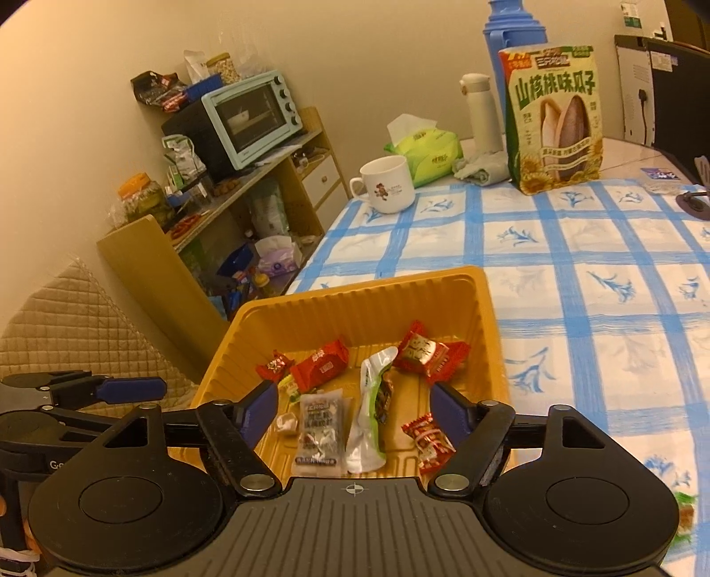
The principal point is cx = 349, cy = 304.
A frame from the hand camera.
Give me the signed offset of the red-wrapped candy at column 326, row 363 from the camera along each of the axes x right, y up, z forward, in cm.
(-2.8, -5.7, 33.0)
